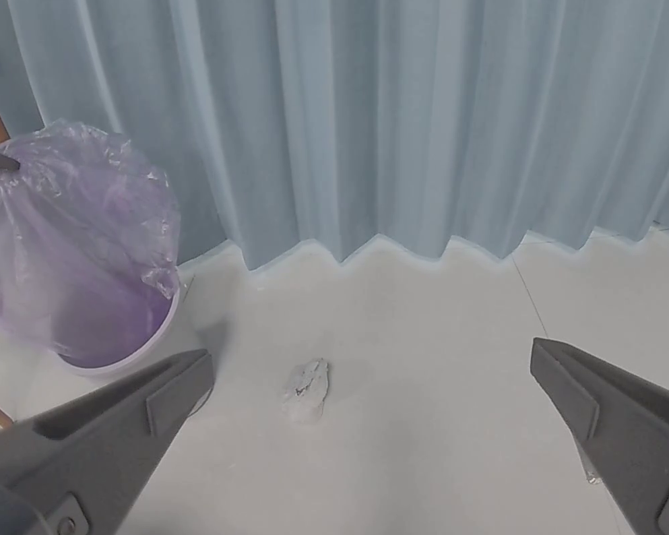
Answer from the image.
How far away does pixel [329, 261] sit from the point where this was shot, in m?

The camera is 0.848 m from pixel [329, 261].

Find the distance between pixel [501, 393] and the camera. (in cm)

It's roughly 56.8 cm from the lens.

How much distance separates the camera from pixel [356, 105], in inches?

It's about 22.2 in away.

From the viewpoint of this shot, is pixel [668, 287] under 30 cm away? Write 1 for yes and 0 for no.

0

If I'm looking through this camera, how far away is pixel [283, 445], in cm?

Its depth is about 57.4 cm.

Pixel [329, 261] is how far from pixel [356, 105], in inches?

~15.5 in

